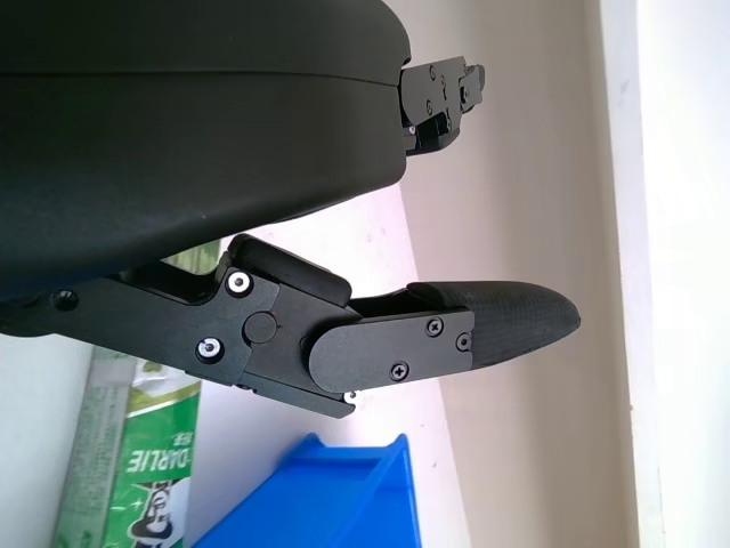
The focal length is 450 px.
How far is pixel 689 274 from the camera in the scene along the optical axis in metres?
0.349

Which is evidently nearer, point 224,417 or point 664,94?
point 224,417

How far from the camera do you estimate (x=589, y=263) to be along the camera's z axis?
0.370 meters

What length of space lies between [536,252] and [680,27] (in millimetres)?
183

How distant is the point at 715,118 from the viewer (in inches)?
12.19

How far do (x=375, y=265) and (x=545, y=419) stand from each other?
0.246 meters

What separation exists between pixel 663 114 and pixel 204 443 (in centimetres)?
35.7

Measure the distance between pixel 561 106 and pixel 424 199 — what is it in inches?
5.17

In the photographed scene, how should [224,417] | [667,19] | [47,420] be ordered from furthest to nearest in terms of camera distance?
[667,19], [224,417], [47,420]

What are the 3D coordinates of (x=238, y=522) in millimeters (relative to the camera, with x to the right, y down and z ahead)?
(-55, 112, 197)

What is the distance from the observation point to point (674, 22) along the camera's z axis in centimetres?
29.4

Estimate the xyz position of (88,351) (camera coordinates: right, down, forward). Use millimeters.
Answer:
(-97, 29, 156)

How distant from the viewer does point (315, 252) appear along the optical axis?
270 millimetres

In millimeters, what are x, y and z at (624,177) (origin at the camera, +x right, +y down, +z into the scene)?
(194, -69, 331)

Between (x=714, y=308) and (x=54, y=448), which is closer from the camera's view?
(x=54, y=448)

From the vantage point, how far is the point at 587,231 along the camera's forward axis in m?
0.362

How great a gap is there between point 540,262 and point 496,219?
52mm

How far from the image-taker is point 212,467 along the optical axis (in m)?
0.201

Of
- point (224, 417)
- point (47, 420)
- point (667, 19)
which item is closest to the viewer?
point (47, 420)

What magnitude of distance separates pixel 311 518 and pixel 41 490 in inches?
3.93

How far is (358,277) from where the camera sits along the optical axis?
1.027 feet

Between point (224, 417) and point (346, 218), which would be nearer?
point (224, 417)

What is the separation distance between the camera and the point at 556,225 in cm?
37.3
